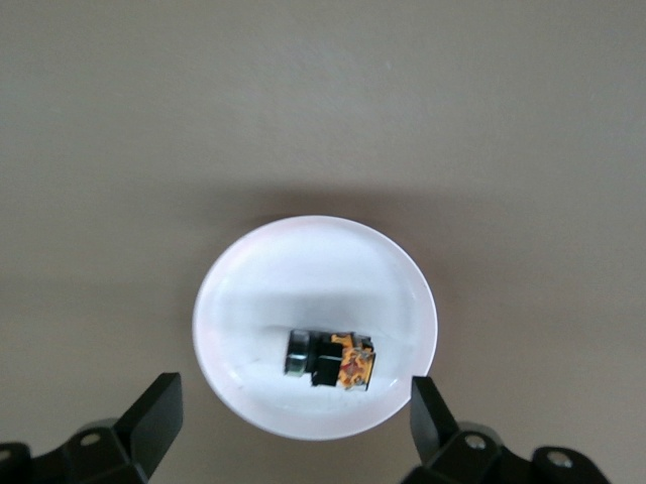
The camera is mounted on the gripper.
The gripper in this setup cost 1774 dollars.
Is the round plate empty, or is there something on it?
It isn't empty; a small black and orange object is on it.
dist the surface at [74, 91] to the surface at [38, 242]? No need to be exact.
Approximately 0.12 m.
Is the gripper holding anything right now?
No, the gripper isn't holding anything.
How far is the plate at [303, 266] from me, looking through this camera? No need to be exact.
That's 0.30 m.
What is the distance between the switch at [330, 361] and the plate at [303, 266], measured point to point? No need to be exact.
Best guess: 0.07 m.
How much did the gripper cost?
The gripper cost 1774 dollars.
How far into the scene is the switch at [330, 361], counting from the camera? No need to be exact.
Looks like 0.29 m.
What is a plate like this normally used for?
Serving food
